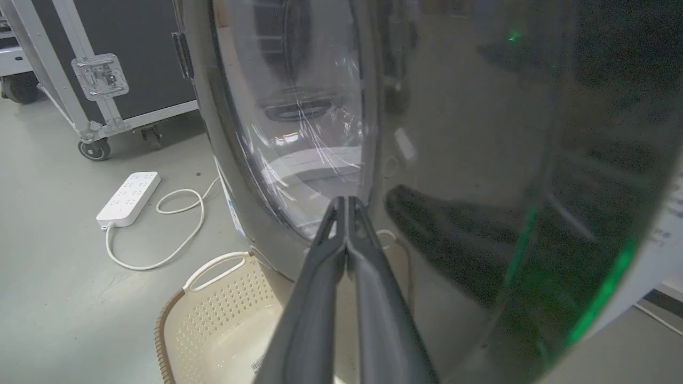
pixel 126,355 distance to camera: 47.2 centimeters
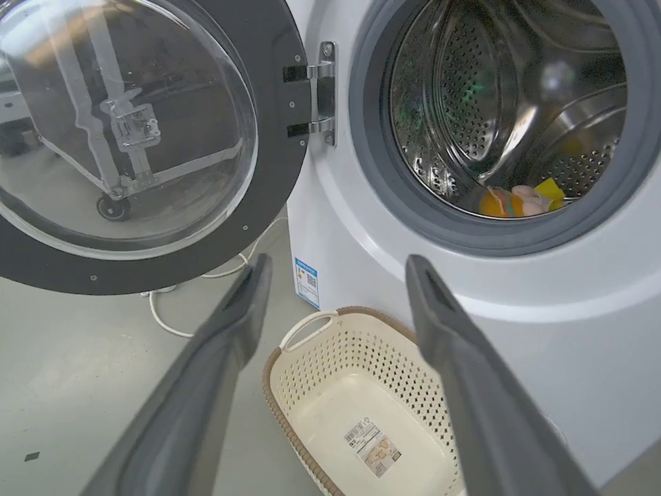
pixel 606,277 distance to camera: 33.3 centimeters
